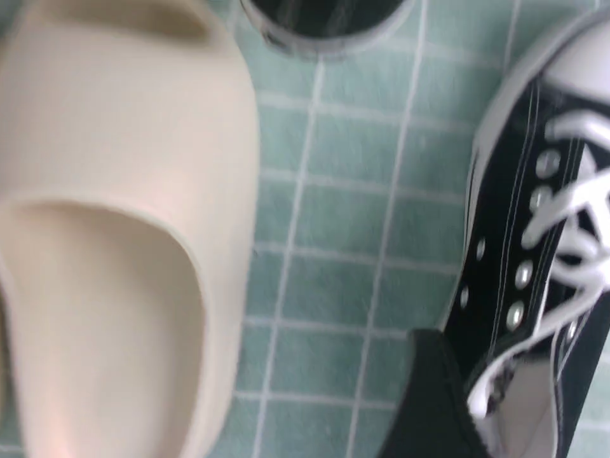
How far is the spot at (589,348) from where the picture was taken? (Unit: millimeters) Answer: The spot at (589,348) lies at roughly 242 millimeters from the camera.
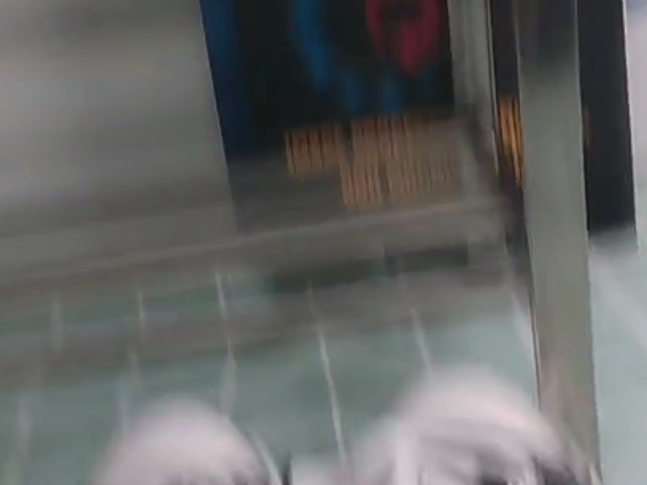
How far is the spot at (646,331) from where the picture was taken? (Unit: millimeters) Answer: The spot at (646,331) lies at roughly 688 millimeters from the camera.
